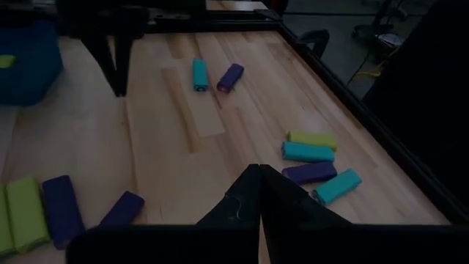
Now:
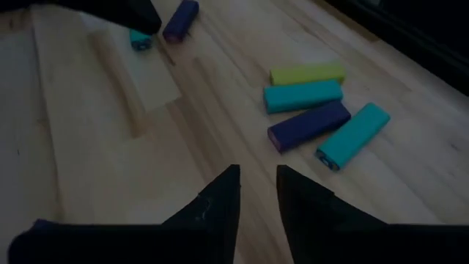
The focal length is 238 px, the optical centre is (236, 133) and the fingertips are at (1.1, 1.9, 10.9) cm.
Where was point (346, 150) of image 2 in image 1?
[332, 194]
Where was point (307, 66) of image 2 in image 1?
[314, 134]
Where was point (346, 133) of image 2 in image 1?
[333, 184]
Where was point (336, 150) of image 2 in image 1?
[325, 193]
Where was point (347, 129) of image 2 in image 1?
[334, 182]
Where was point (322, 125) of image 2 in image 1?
[318, 175]
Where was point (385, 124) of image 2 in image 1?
[358, 184]
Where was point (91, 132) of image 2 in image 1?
[160, 142]
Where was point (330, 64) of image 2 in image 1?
[328, 137]
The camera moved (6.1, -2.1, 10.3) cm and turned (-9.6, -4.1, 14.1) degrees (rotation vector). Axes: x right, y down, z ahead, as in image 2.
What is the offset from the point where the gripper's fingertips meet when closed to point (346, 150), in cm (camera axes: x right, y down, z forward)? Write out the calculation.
In image 1: (332, 194)
Lens distortion: small
Corrected for the turn = (332, 194) rotated by (9.6, 4.1, -14.1) degrees = (358, 127)
Disparity in y = 127 - 150 = -23 px
Pixels from centre = 127 - 133 = -6 px
Depth = (focal length * move down - pixels from centre * move ahead) / disparity = (238 * (-2.1) - (-6) * 10.3) / (-23) = (-499.8 - (-61.8)) / (-23) = -438 / (-23) = 19.0 cm
Right of the camera = (x - centre x) * depth / focal length = (346 - 236) * 19.0 / 238 = 8.8 cm
Down from the camera = (y - centre y) * depth / focal length = (150 - 133) * 19.0 / 238 = 1.4 cm
From the fingertips = (right, down, depth) - fingertips = (8.8, 1.4, 19.0) - (1.1, 1.9, 10.9) = (7.7, -0.5, 8.1) cm
If I closed now, would that point be between the fingertips? no
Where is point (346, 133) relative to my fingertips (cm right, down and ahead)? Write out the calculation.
In image 1: (333, 184)
Lens distortion: small
Corrected for the turn = (333, 184) rotated by (9.6, 4.1, -14.1) degrees = (357, 117)
Disparity in y = 117 - 133 = -16 px
Pixels from centre = 117 - 133 = -16 px
Depth = (focal length * move down - pixels from centre * move ahead) / disparity = (238 * (-2.1) - (-16) * 10.3) / (-16) = (-499.8 - (-164.8)) / (-16) = -335 / (-16) = 20.9 cm
Right of the camera: about 9.8 cm
Down from the camera: about -0.1 cm
From the fingertips = (right, down, depth) - fingertips = (9.8, -0.1, 20.9) - (1.1, 1.9, 10.9) = (8.7, -2.0, 10.0) cm
If I closed now, would that point be between the fingertips? no
